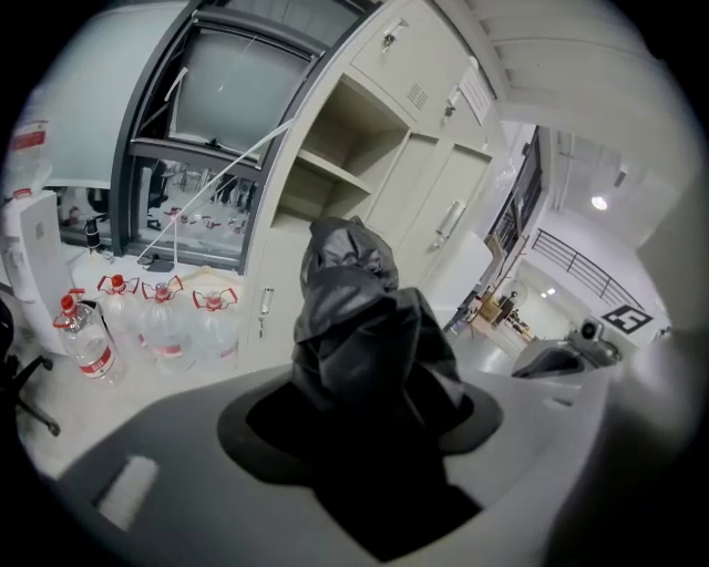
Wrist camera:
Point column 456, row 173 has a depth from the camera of 33.6 cm.
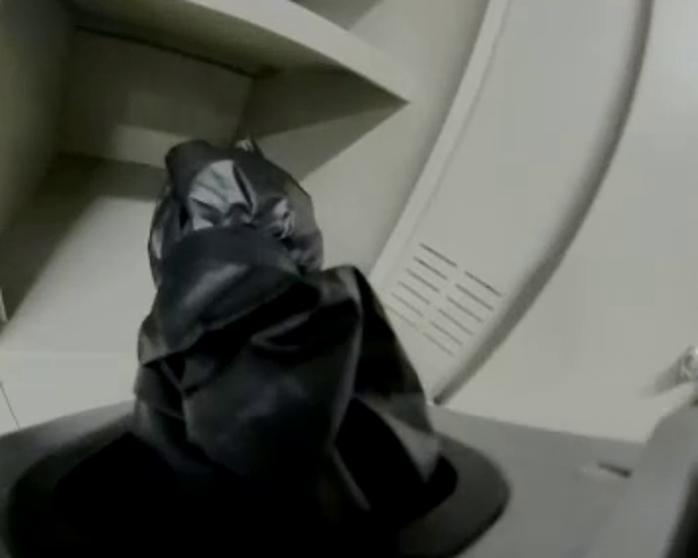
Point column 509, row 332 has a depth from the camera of 20.0 cm.
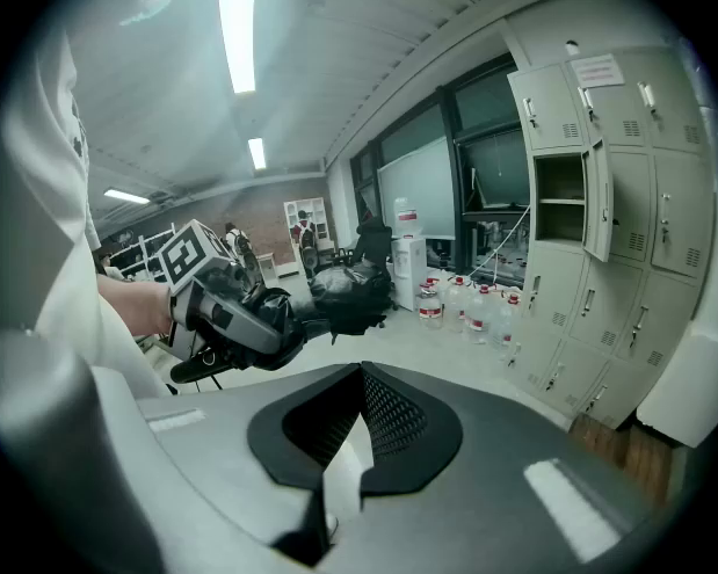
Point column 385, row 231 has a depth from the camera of 182.4 cm.
